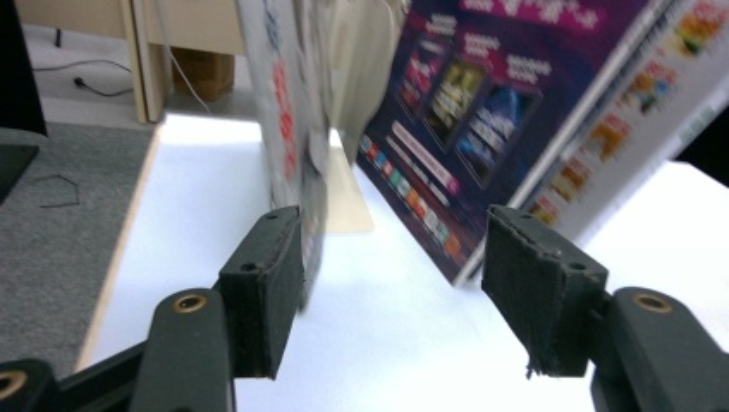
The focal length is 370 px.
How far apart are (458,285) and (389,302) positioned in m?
0.059

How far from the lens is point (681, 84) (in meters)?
0.218

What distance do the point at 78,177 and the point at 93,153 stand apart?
14.1 centimetres

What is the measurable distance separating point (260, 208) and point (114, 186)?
114.7 centimetres

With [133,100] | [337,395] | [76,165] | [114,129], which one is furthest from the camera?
[133,100]

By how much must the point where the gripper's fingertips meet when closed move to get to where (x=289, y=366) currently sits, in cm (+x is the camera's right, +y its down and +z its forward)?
(-5.0, 8.0, 8.9)

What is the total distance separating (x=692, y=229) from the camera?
448 millimetres

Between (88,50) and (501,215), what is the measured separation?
239.5 centimetres

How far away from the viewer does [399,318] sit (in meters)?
0.245

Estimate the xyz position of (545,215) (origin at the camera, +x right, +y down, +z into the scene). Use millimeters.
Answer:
(142, 7, 289)

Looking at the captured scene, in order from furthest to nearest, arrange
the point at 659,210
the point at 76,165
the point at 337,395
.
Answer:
the point at 76,165 > the point at 659,210 > the point at 337,395

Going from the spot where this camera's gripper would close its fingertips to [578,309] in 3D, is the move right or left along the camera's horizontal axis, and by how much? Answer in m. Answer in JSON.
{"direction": "right", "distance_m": 0.032}

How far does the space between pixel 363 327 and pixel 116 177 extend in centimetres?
129.7

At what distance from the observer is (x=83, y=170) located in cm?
120.9

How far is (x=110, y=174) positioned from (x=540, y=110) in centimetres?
138.3

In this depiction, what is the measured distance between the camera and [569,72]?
20.1 cm

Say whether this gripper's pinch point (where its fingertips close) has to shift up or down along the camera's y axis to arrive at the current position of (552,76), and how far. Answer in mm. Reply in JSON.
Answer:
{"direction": "up", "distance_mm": 82}

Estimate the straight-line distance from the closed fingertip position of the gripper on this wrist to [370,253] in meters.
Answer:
0.176

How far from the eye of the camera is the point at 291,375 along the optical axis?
0.654 ft

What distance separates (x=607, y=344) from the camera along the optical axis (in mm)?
65

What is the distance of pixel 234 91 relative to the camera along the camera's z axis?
1912 millimetres

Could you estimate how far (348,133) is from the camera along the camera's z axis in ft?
1.271

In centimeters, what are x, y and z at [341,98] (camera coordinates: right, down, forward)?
(-2.2, -10.5, 36.2)

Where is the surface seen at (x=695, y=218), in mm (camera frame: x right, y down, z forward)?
(425, 16, 474)

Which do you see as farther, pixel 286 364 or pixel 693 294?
pixel 693 294

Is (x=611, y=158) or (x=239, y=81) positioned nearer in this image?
(x=611, y=158)

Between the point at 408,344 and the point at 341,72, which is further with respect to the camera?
the point at 341,72
